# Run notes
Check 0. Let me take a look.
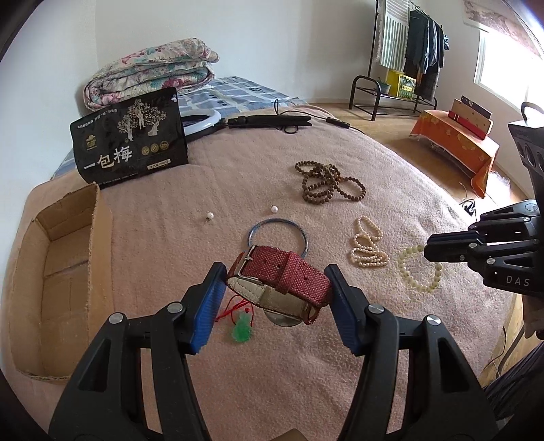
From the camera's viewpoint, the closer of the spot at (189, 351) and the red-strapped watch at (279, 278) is the spot at (189, 351).
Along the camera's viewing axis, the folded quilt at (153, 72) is seventy-five centimetres out.
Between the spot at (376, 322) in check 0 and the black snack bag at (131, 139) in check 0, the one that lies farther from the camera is the black snack bag at (131, 139) in check 0.
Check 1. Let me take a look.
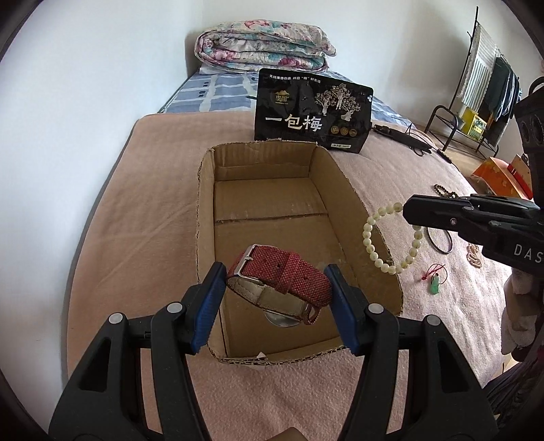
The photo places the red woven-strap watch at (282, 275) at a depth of nine centimetres.
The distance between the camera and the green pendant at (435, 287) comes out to twenty-two centimetres.
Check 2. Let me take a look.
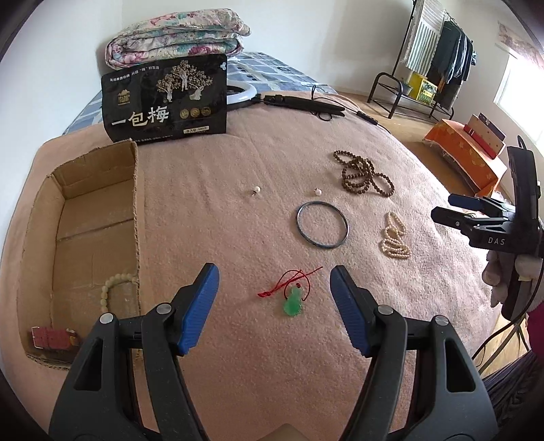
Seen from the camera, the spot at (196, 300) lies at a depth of eight centimetres.
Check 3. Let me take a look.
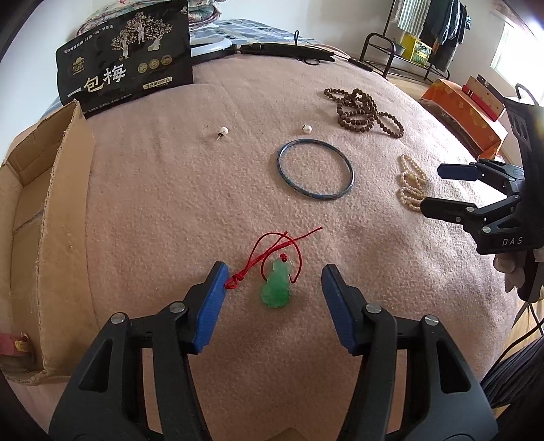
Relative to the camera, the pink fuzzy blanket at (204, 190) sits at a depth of sixteen centimetres.
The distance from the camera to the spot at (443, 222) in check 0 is twenty-eight centimetres.
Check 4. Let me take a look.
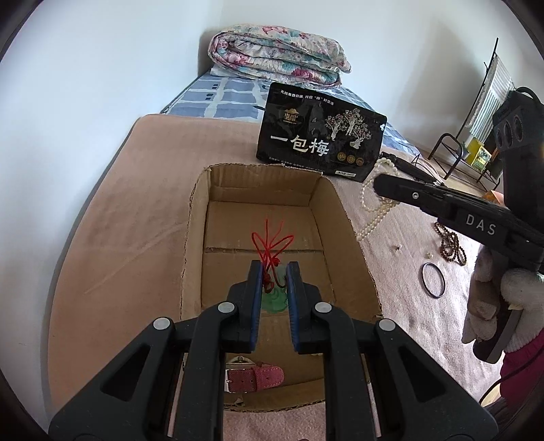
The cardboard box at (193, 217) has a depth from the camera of twenty-one centimetres.
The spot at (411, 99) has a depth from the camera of one hundred forty-two centimetres.
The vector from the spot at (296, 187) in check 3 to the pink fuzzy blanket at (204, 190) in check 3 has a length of seven centimetres.
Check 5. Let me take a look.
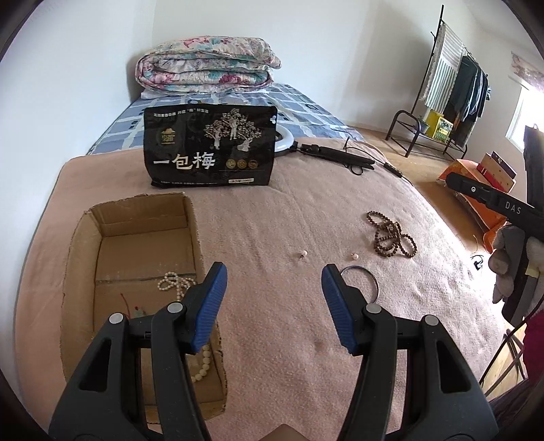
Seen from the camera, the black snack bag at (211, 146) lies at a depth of thirty-four centimetres.
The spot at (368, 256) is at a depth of thirty-two centimetres.
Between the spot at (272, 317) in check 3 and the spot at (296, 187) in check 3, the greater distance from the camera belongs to the spot at (296, 187) in check 3.
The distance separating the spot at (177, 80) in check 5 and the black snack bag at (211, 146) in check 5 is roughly seventy-eight centimetres.
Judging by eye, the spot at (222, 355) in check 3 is ten centimetres from the camera.
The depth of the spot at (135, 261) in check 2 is nineteen centimetres.
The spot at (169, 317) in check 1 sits seven centimetres from the camera.
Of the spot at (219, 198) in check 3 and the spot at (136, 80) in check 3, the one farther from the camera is the spot at (136, 80) in check 3.
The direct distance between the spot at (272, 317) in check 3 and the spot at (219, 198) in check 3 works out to nine centimetres.
